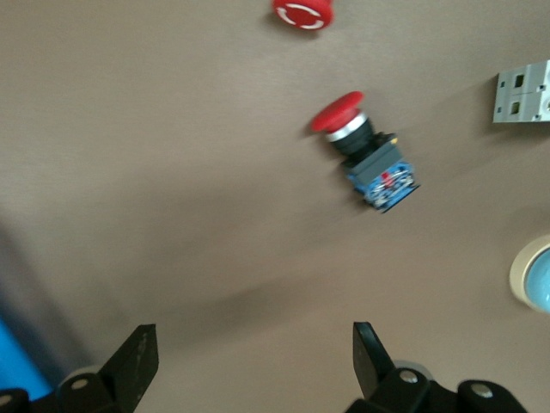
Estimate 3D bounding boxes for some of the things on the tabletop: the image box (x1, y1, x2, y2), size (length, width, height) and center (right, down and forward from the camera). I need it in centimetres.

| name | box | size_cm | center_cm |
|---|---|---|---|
| red emergency stop button | [311, 91, 364, 133] | [3.6, 1.4, 2.9] | [4.1, -6.1, 22.1] |

